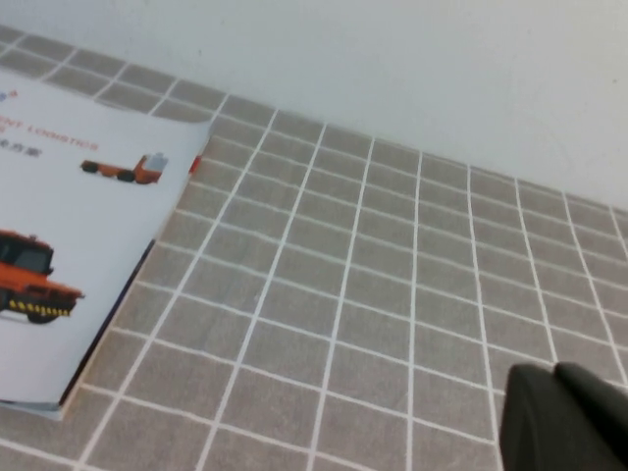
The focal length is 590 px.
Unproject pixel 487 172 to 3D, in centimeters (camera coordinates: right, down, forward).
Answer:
(16.8, -7.3, 57.5)

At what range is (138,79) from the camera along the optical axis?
0.545 metres

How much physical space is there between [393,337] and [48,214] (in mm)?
227

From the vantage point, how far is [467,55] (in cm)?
51.7

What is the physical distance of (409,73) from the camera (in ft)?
1.747

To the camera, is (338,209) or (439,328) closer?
(439,328)

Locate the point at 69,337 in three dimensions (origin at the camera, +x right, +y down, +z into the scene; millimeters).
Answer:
(-123, 45, 303)

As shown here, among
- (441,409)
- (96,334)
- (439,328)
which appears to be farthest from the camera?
(439,328)

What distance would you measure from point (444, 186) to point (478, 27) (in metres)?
0.135

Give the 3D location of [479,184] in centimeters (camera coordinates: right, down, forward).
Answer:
(15.4, -5.9, 55.0)

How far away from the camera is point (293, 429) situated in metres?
0.295

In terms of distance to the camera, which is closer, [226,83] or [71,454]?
[71,454]

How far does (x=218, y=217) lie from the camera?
16.39 inches

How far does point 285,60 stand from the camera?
0.542 m

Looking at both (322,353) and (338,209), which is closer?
(322,353)

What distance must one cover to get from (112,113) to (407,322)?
29.5 cm

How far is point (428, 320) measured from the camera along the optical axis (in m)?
0.385

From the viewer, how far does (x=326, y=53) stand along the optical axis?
0.533 meters

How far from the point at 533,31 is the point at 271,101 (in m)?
0.236

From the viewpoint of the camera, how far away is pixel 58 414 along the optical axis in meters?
0.265

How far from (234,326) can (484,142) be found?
0.335 metres

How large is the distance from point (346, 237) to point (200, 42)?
0.246 metres

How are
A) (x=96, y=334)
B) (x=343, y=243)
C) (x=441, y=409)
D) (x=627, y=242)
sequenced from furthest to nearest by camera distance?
(x=627, y=242) > (x=343, y=243) > (x=441, y=409) > (x=96, y=334)
